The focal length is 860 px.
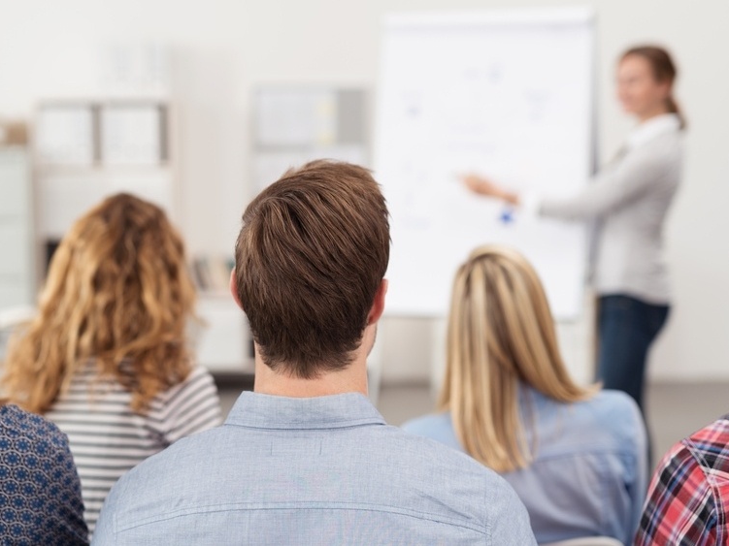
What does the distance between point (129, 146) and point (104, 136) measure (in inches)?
6.7

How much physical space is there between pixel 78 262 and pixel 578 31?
2146mm

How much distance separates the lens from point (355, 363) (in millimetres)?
937

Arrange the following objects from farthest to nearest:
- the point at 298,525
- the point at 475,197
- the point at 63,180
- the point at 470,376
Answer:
the point at 63,180
the point at 475,197
the point at 470,376
the point at 298,525

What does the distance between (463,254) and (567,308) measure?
0.42 meters

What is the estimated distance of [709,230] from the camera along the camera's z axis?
5472 millimetres

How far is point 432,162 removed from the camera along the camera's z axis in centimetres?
322

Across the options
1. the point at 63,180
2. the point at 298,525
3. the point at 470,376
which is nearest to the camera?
the point at 298,525

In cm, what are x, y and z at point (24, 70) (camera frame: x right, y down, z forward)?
(-221, -132, 550)

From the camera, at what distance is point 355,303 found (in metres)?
0.91

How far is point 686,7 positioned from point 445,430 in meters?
4.63

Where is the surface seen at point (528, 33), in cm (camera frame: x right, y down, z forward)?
(60, -88, 318)

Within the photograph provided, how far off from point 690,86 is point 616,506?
14.5 feet

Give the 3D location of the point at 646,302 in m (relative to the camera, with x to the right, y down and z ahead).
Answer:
(0.98, 0.10, 3.03)

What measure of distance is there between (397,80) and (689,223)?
291cm

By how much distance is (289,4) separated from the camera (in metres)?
5.47

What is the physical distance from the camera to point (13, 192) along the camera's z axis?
514 centimetres

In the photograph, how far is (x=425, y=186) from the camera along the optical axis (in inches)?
127

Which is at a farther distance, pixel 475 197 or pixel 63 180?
pixel 63 180

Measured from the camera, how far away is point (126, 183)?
532 centimetres

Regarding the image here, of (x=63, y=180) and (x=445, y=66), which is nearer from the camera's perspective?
(x=445, y=66)

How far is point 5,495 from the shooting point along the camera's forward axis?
1.06 meters

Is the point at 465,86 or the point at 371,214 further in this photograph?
the point at 465,86
